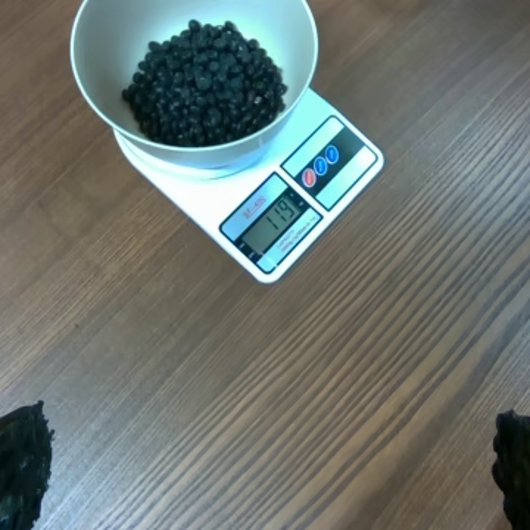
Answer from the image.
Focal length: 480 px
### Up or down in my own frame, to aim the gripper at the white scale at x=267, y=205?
Shift down.

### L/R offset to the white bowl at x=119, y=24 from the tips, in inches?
That's 4.8 inches to the left.

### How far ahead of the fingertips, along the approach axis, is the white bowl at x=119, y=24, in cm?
32.4 centimetres.

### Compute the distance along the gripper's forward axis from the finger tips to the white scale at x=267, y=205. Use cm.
Looks like 29.3 centimetres.

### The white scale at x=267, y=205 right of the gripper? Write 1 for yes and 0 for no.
0

